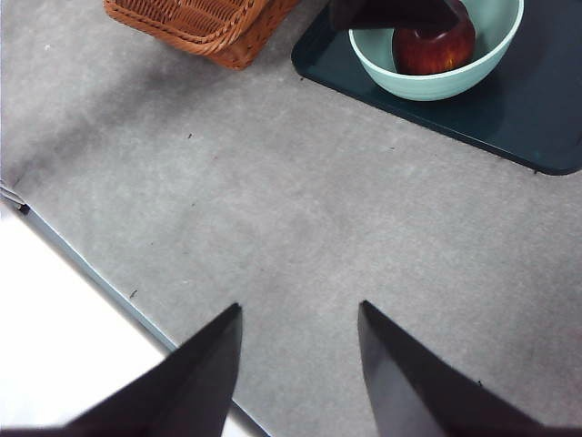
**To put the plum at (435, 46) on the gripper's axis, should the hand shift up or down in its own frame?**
Up

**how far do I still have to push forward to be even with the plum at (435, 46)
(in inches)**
8 in

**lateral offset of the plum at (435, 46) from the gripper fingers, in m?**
Right 0.10 m

